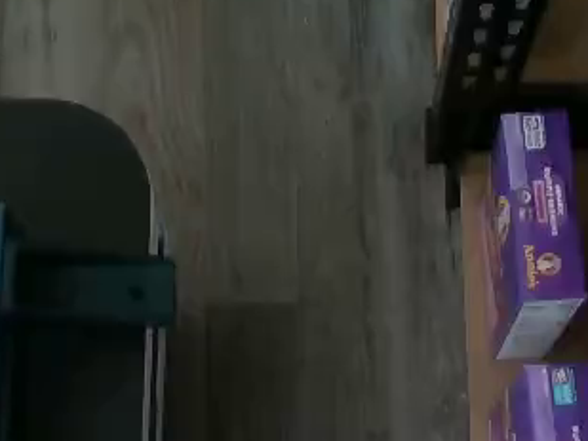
What's the z-distance of the spot at pixel <282, 318> from the camera in millimetres? Number only.
Answer: 1050
How far does the spot at pixel <413, 324> sit from the spot at pixel <328, 276> in millimetres? Number only.
Answer: 91
What is the depth value of the spot at pixel <166, 57> in millimetres? Number only.
Answer: 1140
dist the spot at pixel <166, 57> to the spot at pixel <402, 183> in millimetres? Number only.
Answer: 262
Taking depth into account, what's the distance between the spot at pixel <282, 318> and the spot at pixel <202, 434> in millimetres? Number only.
Answer: 128
From the camera's point of view, is the spot at pixel <413, 324> more than 500mm away?
Answer: yes
